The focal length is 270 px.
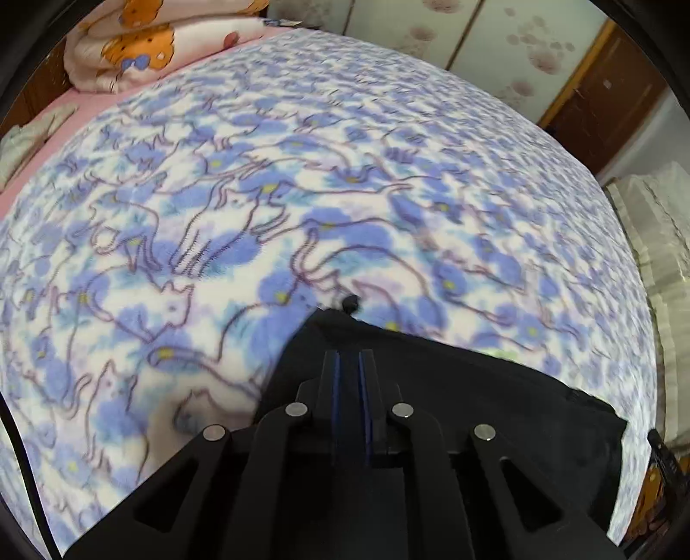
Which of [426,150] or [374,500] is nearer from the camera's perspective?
[374,500]

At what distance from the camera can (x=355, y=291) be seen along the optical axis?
0.217m

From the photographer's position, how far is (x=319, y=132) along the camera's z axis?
0.314 m

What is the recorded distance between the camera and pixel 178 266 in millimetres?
190

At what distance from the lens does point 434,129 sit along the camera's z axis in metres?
0.410

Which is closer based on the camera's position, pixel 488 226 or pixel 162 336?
pixel 162 336

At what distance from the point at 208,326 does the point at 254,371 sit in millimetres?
49

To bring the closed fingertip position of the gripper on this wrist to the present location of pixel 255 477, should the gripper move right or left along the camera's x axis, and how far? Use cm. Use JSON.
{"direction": "left", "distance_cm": 2.0}

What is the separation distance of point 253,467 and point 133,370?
171mm

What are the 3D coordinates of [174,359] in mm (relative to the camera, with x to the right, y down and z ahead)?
(-125, 50, 162)

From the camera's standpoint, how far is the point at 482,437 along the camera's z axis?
0.199 ft

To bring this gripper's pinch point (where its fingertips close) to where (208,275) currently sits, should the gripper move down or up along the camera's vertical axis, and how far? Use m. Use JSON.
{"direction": "up", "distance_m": 0.048}

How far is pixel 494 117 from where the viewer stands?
59.8 cm

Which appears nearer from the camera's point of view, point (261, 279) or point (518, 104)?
point (261, 279)

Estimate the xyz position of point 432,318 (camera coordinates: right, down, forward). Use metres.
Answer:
(0.078, 0.023, 0.225)

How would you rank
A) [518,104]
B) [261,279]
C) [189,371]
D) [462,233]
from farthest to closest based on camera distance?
[518,104] > [462,233] > [261,279] > [189,371]

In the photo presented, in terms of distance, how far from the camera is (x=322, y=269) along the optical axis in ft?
0.716

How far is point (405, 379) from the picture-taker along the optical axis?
0.173m

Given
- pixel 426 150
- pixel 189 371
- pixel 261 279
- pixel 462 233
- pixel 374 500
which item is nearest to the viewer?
pixel 374 500

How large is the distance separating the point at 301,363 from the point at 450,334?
132mm

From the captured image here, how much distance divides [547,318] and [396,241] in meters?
0.216

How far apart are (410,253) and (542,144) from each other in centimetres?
90.1

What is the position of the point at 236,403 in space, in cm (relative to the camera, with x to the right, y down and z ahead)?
(-7.5, 7.7, 16.3)

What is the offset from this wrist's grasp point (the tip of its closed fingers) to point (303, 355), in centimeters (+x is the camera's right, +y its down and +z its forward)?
(-2.8, 0.9, 4.9)

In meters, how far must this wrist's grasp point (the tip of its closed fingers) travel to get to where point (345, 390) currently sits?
0.045

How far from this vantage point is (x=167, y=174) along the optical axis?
230 millimetres

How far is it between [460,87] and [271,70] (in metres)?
0.691
